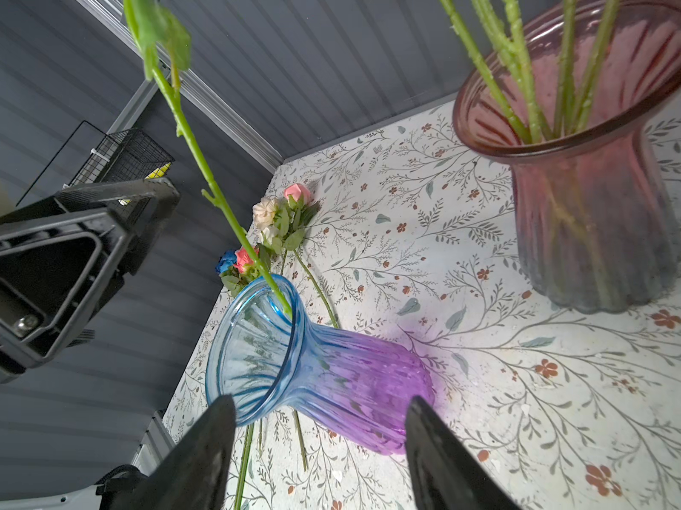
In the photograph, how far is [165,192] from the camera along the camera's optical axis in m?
0.17

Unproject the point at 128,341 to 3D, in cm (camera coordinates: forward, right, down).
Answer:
(64.4, -50.2, 19.1)

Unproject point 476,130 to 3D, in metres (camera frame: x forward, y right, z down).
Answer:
(0.174, 0.079, -0.069)

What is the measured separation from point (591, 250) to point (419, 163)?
32.4cm

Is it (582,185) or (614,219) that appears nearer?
(582,185)

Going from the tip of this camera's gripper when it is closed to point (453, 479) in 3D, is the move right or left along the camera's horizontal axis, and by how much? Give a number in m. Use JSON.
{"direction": "right", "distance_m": 0.032}

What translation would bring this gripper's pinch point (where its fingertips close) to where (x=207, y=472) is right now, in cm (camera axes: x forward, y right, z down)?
(-2.3, -2.6, 0.4)

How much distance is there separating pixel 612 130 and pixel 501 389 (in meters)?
0.24

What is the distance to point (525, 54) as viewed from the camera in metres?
0.16

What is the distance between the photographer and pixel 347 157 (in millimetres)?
648

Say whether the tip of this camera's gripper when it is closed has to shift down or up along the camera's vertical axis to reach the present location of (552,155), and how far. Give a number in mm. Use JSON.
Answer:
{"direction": "up", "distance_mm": 90}

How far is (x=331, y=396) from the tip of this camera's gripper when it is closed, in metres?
0.14

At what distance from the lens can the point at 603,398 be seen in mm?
248

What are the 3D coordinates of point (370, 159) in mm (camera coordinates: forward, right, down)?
(588, 58, -184)

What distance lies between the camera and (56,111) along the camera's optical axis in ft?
1.78

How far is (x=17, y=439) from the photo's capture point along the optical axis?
513 millimetres

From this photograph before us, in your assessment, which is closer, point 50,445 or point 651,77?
point 651,77

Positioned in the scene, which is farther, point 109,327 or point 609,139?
point 109,327

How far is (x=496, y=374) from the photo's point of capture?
0.977ft

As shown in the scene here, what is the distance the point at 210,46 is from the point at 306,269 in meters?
0.53

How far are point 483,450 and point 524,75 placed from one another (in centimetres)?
28.8

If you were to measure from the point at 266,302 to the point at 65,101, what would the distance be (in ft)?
2.27

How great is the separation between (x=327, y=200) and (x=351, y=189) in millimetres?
63

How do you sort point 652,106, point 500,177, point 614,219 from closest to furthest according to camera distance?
point 652,106 → point 614,219 → point 500,177

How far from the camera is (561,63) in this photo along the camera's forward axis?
0.17 m

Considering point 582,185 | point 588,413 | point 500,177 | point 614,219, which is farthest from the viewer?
point 500,177

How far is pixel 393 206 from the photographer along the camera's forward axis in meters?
0.49
